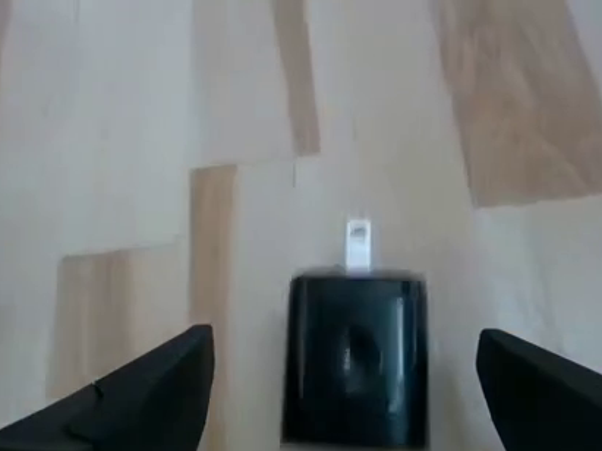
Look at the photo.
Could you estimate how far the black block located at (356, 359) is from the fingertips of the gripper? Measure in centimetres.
0.8 cm
